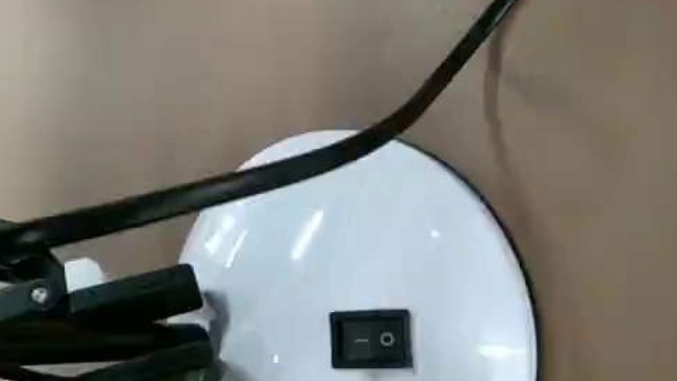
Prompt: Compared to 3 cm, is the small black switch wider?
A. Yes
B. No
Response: B.

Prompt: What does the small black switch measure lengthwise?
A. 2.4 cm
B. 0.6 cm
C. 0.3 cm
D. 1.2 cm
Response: A.

